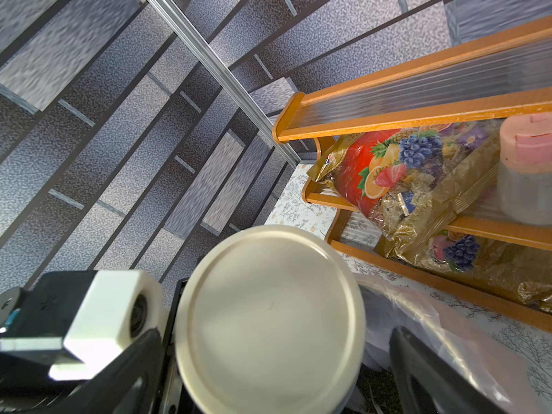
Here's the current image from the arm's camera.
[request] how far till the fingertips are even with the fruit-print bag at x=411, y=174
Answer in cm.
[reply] approx. 24.2 cm
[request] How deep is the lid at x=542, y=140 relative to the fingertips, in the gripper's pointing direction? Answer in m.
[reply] approx. 0.131 m
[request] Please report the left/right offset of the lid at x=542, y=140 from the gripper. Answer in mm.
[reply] right by 218 mm
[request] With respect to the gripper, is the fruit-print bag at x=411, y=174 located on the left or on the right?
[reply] right
